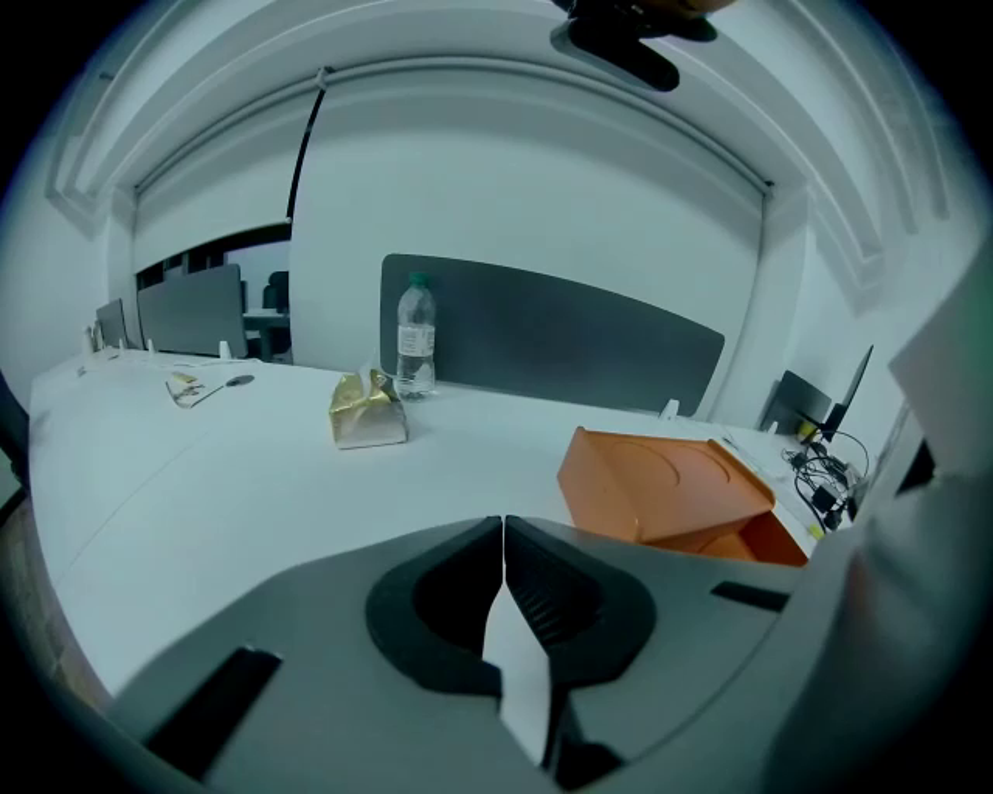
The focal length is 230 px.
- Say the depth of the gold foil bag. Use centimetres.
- 27.6 centimeters.
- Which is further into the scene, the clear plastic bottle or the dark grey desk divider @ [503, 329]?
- The dark grey desk divider.
